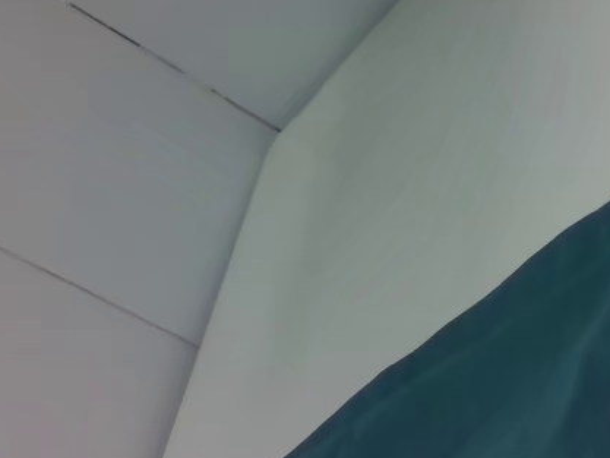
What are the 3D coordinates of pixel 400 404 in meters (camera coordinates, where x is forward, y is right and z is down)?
(0.574, 0.061, 0.113)

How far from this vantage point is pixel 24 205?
42.05 inches

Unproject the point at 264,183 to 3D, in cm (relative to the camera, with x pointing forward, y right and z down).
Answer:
(122.8, -5.7, -6.3)

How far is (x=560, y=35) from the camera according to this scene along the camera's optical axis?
628 millimetres

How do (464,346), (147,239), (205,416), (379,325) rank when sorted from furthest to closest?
1. (147,239)
2. (205,416)
3. (379,325)
4. (464,346)

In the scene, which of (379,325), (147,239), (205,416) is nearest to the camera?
(379,325)

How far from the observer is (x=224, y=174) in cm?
123.6

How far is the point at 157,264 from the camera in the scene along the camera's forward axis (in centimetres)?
112.4

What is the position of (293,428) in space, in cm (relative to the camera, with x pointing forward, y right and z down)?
(71.3, -0.9, 15.8)

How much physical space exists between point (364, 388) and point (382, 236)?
0.506ft

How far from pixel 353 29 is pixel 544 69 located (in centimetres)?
55.5

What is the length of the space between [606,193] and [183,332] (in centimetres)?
71.2

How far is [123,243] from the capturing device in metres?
1.113

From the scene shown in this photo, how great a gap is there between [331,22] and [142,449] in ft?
1.891

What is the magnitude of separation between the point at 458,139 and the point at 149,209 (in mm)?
557

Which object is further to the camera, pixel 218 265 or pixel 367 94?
pixel 218 265

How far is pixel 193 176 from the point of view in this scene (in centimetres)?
120.8

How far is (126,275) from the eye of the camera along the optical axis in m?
1.097

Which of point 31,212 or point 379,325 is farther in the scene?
point 31,212

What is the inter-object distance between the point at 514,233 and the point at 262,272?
504mm

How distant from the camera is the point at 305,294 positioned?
2.771 ft

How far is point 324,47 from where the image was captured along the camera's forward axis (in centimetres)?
118.2
